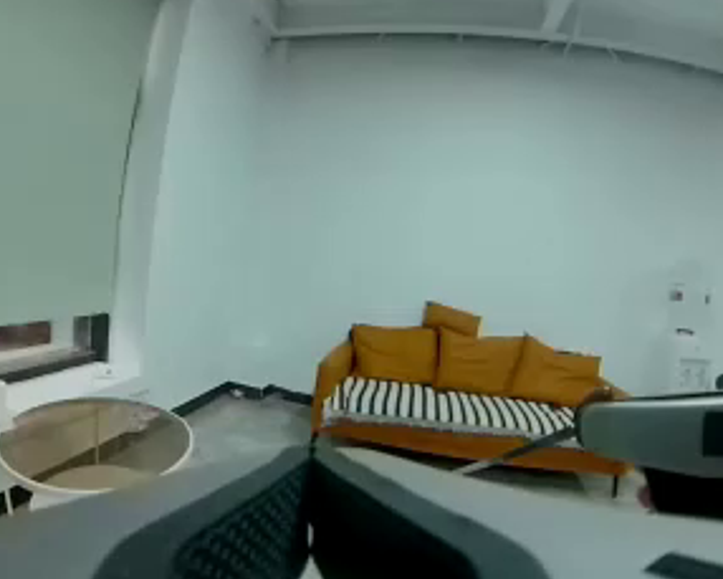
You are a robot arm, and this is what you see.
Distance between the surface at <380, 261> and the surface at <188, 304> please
about 125 centimetres
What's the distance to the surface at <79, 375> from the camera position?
about 149 centimetres
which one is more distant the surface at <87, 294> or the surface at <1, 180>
the surface at <87, 294>
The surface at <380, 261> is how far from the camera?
about 255 centimetres
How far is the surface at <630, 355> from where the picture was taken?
about 234 centimetres
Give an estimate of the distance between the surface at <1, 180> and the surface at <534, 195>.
about 282 centimetres
